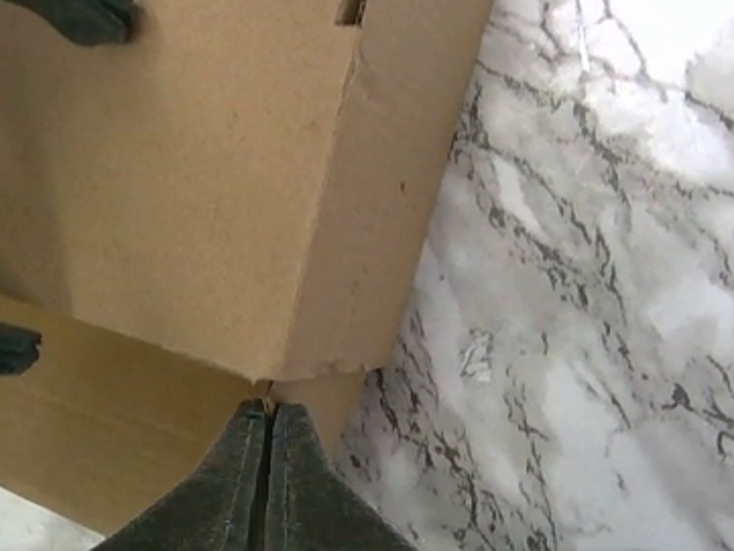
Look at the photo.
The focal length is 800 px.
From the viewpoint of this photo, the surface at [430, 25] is 15.8 centimeters away.
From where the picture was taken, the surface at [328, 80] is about 13.4 centimeters away.
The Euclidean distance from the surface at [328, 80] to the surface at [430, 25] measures 3.5 centimeters.
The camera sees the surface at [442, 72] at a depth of 17.0 centimeters.
